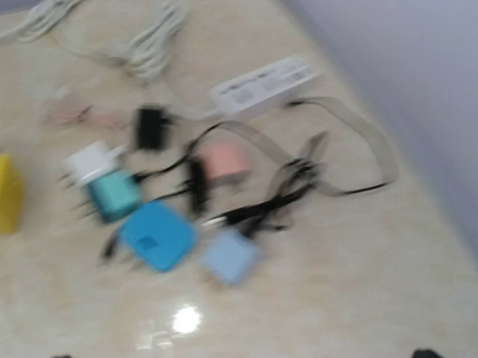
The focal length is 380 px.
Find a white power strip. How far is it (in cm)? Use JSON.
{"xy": [249, 95], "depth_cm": 47.4}
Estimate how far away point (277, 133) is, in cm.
48.8
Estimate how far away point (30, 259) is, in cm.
34.4
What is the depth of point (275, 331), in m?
0.35
